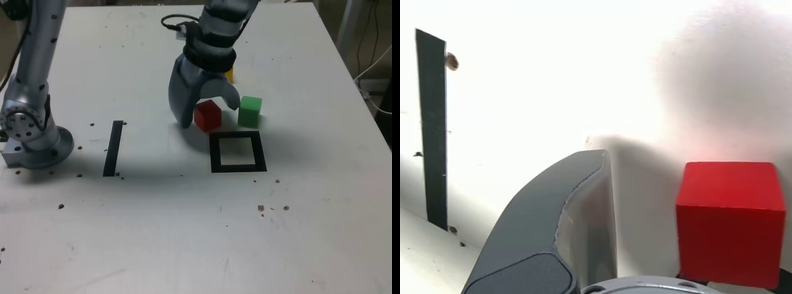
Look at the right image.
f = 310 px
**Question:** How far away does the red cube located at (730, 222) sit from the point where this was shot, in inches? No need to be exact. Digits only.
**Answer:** 5

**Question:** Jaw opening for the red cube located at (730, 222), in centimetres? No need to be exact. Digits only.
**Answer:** 4

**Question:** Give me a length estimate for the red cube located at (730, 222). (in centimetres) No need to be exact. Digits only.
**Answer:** 5

